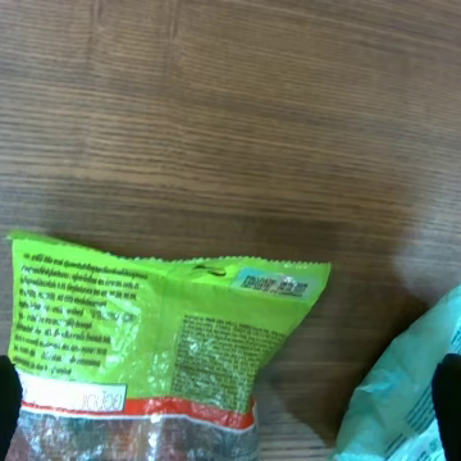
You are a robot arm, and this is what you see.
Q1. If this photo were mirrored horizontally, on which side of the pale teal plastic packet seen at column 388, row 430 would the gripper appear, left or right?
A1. Right.

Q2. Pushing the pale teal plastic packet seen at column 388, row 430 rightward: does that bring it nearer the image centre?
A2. No.

